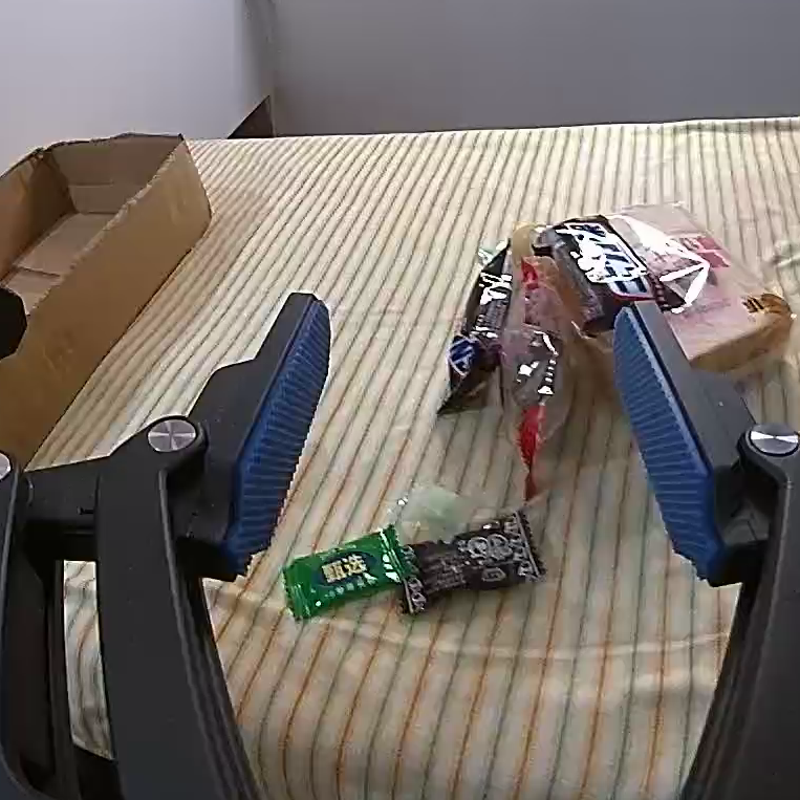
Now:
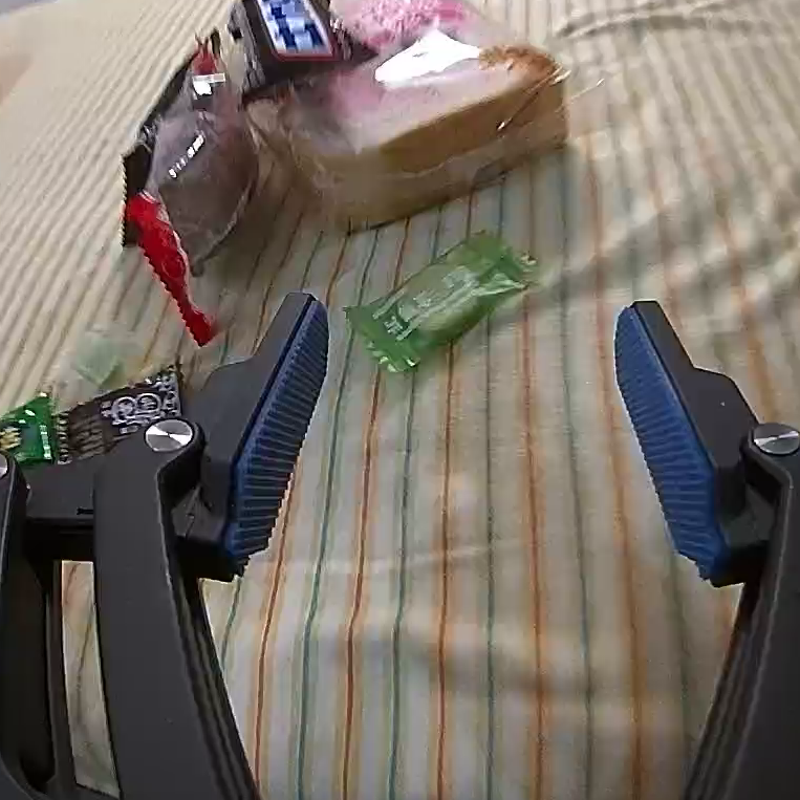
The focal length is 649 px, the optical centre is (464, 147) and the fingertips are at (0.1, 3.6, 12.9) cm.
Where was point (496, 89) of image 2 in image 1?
[752, 328]
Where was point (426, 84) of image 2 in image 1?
[701, 317]
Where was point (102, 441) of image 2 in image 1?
[459, 575]
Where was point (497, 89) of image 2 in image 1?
[752, 328]
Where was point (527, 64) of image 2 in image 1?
[774, 308]
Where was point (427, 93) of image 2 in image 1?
[703, 325]
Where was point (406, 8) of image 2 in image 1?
[680, 251]
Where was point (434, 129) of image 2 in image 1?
[709, 354]
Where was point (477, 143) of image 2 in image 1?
[735, 364]
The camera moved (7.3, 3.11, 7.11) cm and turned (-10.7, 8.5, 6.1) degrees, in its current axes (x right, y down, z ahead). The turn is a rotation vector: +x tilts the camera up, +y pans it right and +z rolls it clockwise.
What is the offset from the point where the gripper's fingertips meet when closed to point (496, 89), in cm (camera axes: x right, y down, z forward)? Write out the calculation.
In image 1: (752, 328)
Lens distortion: too large to triangulate
Depth: about 18.0 cm
Right of the camera = (x - centre x) * depth / focal length = (496 - 464) * 18.0 / 649 = 0.9 cm
Down from the camera = (y - centre y) * depth / focal length = (89 - 147) * 18.0 / 649 = -1.6 cm
From the fingertips = (right, down, depth) - fingertips = (0.9, -1.6, 18.0) - (0.1, 3.6, 12.9) = (0.8, -5.2, 5.1) cm
Between the fingers? no
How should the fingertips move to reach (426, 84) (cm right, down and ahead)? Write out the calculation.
In image 1: (701, 317)
Lens distortion: too large to triangulate
Depth: about 18.0 cm
Right of the camera = (x - centre x) * depth / focal length = (426 - 464) * 18.0 / 649 = -1.1 cm
Down from the camera = (y - centre y) * depth / focal length = (84 - 147) * 18.0 / 649 = -1.7 cm
From the fingertips = (right, down, depth) - fingertips = (-1.1, -1.7, 18.0) - (0.1, 3.6, 12.9) = (-1.2, -5.3, 5.1) cm
Between the fingers? no
